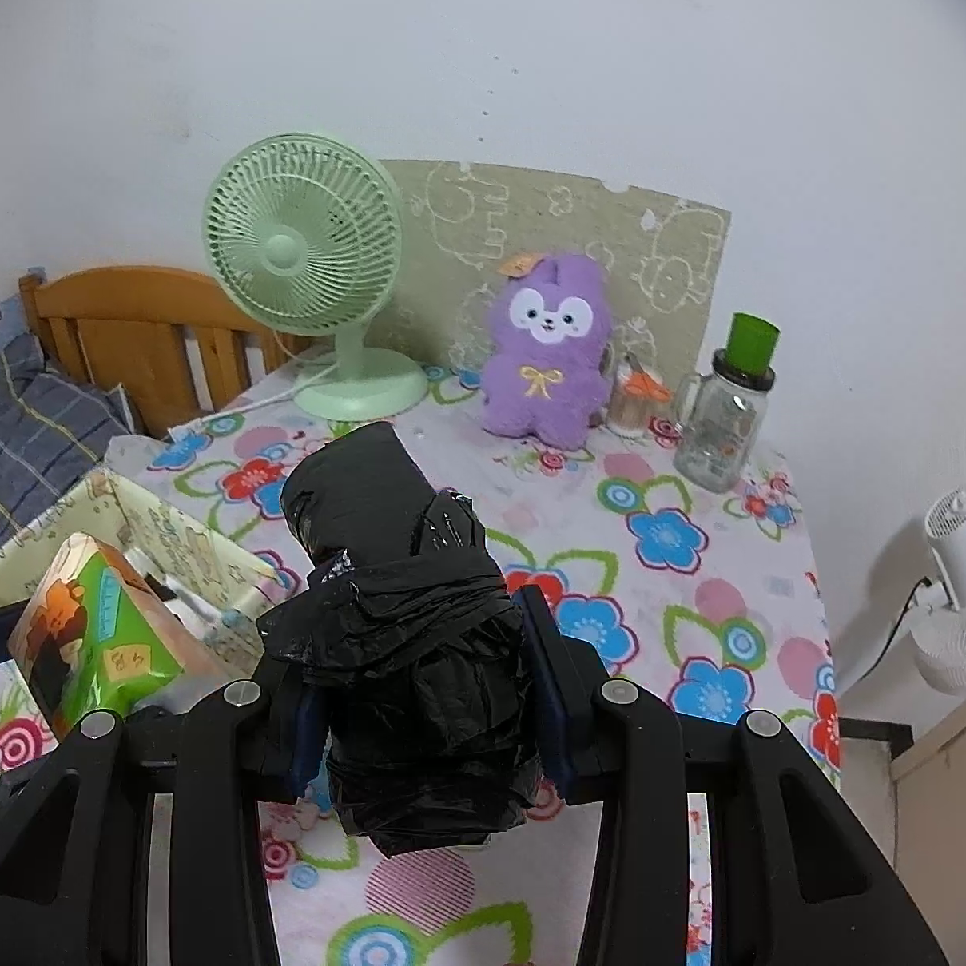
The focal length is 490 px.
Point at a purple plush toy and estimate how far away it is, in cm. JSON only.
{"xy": [545, 383], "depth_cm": 50.3}
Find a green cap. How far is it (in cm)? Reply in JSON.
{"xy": [749, 347], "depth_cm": 38.9}
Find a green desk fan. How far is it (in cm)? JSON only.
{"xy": [301, 213], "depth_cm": 38.9}
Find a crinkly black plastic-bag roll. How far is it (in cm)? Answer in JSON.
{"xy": [407, 621], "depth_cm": 8.9}
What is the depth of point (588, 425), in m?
0.575
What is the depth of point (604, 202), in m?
0.482
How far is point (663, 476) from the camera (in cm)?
49.5
